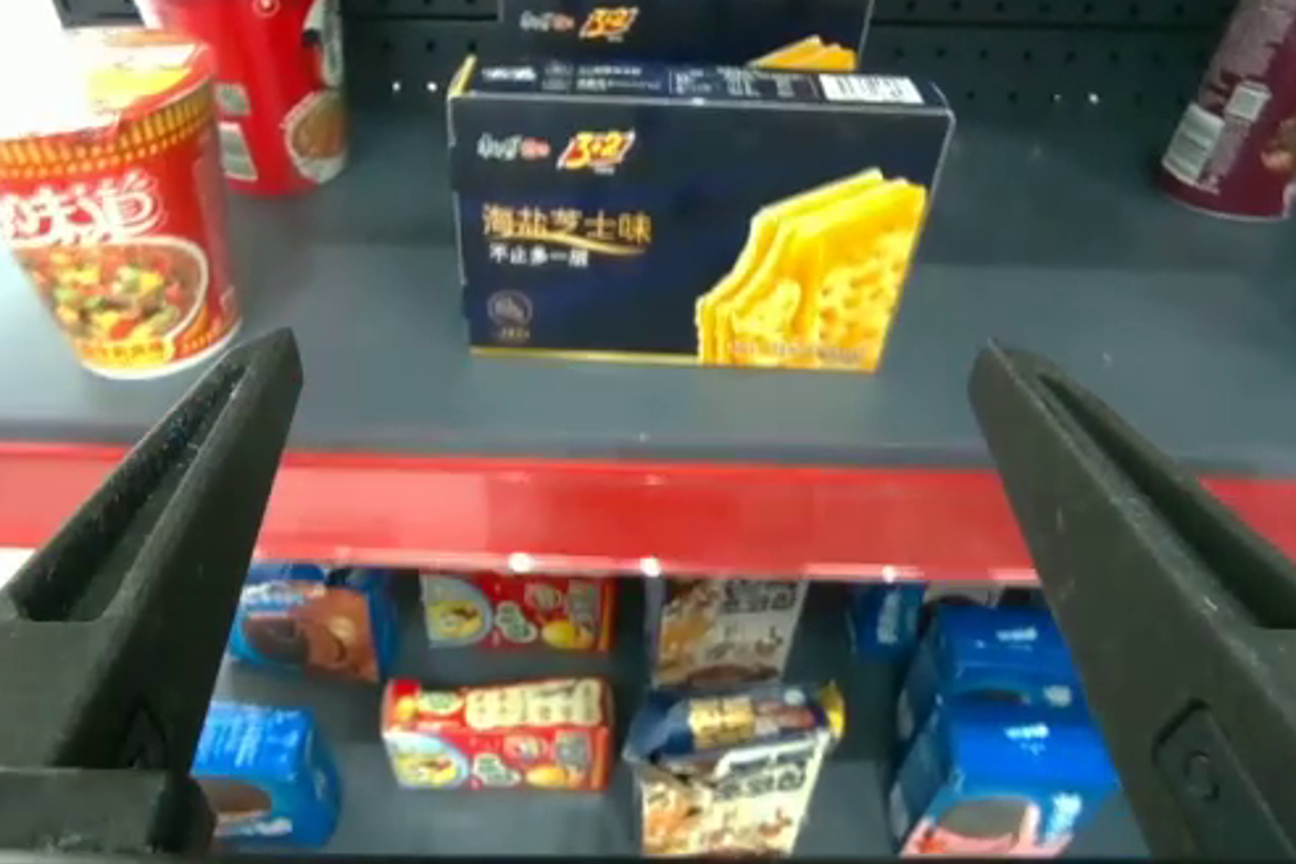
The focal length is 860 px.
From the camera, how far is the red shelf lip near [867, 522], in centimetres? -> 27.3cm
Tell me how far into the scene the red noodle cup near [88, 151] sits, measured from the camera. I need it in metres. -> 0.243m
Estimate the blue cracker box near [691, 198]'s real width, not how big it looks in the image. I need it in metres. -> 0.095m
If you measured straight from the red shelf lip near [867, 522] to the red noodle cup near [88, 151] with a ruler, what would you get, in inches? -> 10.2in
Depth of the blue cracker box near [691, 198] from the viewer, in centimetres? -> 26.5cm
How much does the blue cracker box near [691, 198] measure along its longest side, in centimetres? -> 14.4cm
